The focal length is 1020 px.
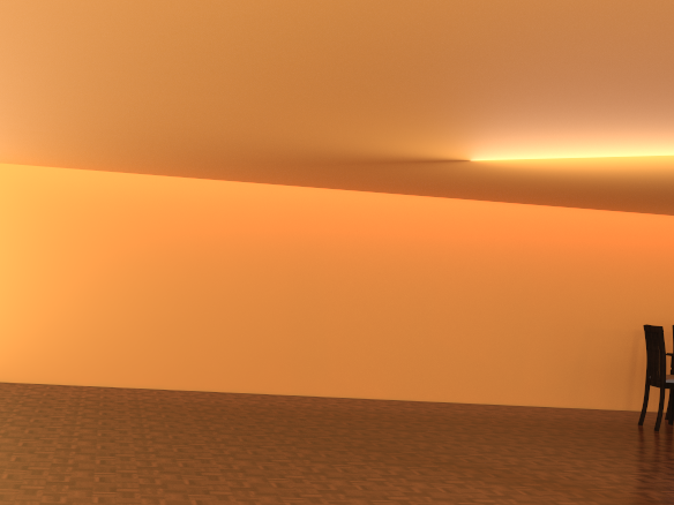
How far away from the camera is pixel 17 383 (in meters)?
8.02

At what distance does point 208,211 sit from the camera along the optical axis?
8.40 m

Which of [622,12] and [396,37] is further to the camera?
[396,37]

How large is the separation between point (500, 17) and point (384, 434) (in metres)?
4.43

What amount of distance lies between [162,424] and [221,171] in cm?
189

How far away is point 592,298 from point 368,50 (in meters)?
6.43

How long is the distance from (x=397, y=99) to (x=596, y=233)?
555 centimetres

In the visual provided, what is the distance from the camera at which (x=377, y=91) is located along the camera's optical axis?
3.85m

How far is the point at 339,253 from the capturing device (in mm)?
8641

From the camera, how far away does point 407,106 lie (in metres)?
4.14

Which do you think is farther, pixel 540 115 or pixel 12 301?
pixel 12 301

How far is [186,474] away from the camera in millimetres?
4953

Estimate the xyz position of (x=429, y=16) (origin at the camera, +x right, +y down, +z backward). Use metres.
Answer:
(0.24, -0.62, -2.73)

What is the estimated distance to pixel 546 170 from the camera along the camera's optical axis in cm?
605

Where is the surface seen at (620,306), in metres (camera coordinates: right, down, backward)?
(2.49, 0.48, -9.19)

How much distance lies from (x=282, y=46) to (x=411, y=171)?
11.2ft

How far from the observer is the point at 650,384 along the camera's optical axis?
8.16m

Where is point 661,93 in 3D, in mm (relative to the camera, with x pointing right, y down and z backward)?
(1107, -540, -3608)

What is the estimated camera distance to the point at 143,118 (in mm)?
4860

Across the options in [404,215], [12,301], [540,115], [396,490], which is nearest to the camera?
[540,115]

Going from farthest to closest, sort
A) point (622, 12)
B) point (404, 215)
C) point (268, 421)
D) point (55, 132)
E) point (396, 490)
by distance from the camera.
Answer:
point (404, 215)
point (268, 421)
point (55, 132)
point (396, 490)
point (622, 12)

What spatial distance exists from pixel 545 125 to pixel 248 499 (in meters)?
2.07

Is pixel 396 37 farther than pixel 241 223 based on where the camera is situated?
No
